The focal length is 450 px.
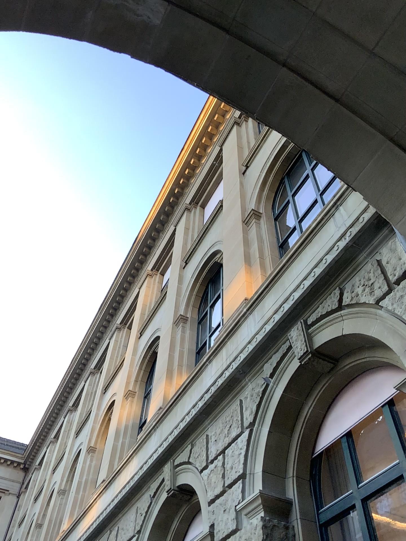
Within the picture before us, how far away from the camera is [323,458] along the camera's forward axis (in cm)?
481

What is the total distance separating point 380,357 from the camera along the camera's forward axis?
424 centimetres

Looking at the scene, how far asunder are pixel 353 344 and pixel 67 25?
3.65 m

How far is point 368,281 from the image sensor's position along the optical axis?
4.26m

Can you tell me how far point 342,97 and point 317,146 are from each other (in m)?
0.32

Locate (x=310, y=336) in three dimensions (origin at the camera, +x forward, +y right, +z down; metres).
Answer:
(4.82, 1.16, 0.76)

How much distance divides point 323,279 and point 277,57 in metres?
2.71

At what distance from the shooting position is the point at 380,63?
2637mm

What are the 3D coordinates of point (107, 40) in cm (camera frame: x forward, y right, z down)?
(245, -51, -123)

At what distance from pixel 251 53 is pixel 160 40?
0.58m

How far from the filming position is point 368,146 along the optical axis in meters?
2.77

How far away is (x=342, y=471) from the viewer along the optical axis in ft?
14.4

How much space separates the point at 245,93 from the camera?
115 inches

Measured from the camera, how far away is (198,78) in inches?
112

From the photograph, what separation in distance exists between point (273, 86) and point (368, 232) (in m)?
2.10

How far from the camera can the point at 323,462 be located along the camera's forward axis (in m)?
4.79

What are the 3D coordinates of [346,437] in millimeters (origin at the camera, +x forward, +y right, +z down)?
(4520, 1451, 1727)
